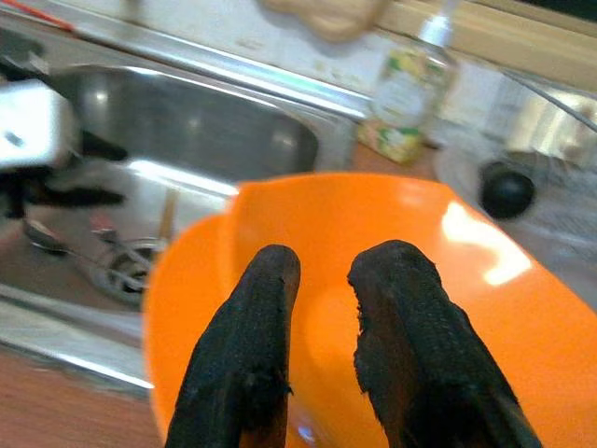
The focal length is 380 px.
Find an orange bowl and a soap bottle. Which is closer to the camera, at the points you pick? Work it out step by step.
Orange bowl: at (537, 329), depth ≈ 20.1 cm
Soap bottle: at (420, 70), depth ≈ 40.5 cm
Compare the depths: 20.1 < 40.5
Closer to the camera: orange bowl
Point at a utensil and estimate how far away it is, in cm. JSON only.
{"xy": [40, 235], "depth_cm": 43.9}
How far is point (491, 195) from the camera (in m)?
0.346
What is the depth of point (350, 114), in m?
0.536
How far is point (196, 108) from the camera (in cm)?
52.5
